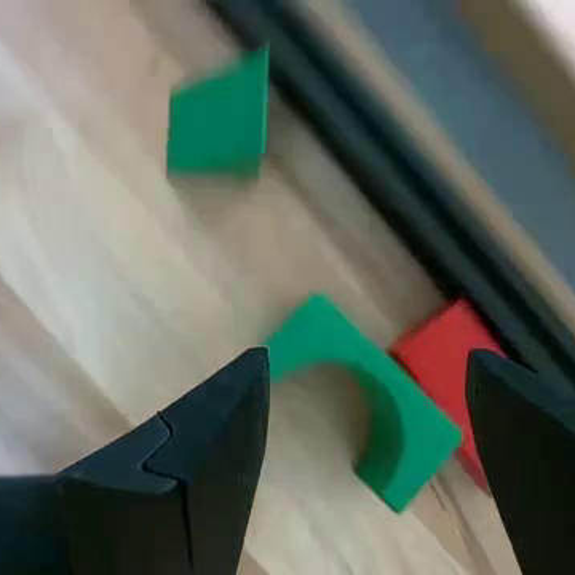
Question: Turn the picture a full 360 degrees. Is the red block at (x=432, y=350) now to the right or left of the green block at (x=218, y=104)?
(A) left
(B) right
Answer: (B) right

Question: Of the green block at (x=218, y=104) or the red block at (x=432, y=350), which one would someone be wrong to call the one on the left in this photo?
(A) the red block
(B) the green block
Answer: (A) the red block

